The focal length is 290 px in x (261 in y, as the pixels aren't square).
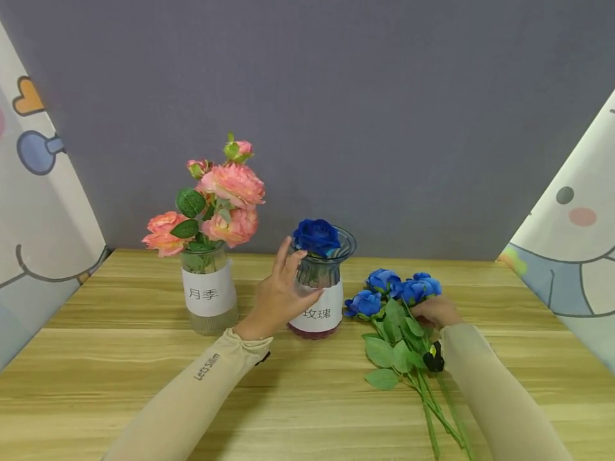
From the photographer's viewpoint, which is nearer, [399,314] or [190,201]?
[190,201]

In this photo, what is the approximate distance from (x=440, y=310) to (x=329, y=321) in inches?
7.38

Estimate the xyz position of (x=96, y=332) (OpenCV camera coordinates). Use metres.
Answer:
(-0.357, 0.192, 0.508)

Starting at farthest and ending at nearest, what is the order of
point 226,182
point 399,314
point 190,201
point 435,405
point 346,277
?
point 346,277 > point 399,314 > point 435,405 > point 190,201 > point 226,182

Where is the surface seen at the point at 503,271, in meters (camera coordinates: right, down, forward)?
(0.508, 0.119, 0.725)

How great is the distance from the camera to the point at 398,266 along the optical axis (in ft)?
2.448

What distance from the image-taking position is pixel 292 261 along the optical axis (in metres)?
0.390

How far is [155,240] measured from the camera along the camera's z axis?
392mm

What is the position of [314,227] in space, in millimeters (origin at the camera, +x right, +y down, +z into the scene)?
(11, -4, 407)

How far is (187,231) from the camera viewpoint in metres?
0.385

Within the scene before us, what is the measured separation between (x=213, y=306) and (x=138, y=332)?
0.155 meters

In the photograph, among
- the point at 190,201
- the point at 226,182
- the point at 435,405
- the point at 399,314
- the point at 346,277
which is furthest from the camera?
the point at 346,277

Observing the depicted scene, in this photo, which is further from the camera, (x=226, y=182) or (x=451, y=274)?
(x=451, y=274)

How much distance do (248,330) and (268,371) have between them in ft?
0.444

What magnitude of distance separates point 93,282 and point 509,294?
90.8 cm

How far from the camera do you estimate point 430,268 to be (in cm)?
73.6

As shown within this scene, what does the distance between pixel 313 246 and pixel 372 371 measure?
266mm

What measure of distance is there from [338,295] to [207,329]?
24.1 centimetres

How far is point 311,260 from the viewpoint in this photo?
40.5 centimetres

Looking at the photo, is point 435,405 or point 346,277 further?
point 346,277

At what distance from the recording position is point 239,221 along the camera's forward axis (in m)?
0.379

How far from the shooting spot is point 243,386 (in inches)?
17.79

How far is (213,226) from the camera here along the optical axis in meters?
0.379
